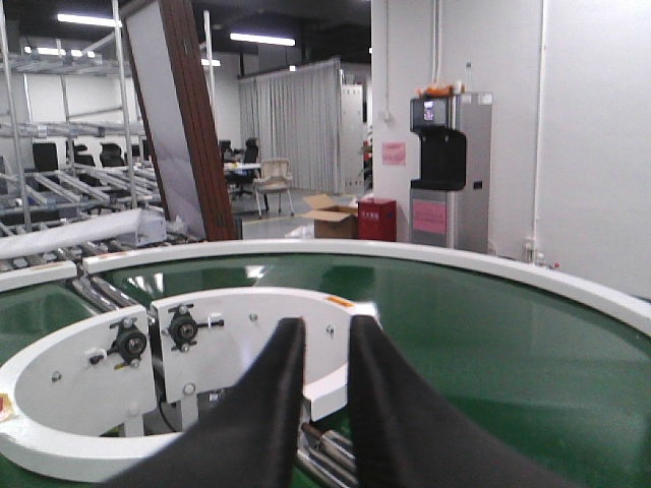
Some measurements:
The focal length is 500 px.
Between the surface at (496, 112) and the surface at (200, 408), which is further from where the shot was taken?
the surface at (496, 112)

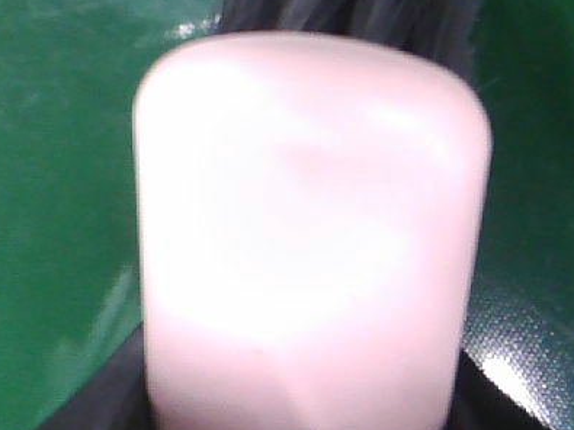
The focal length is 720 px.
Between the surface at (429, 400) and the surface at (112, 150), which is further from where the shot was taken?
the surface at (112, 150)

